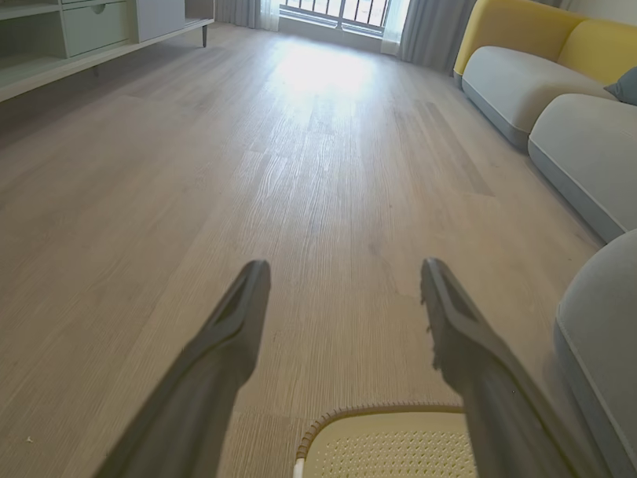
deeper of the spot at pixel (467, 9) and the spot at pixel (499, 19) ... spot at pixel (467, 9)
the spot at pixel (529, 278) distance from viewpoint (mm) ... 957
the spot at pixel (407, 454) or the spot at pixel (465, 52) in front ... spot at pixel (407, 454)
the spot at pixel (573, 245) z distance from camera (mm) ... 1122
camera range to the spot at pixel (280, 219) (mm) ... 1002
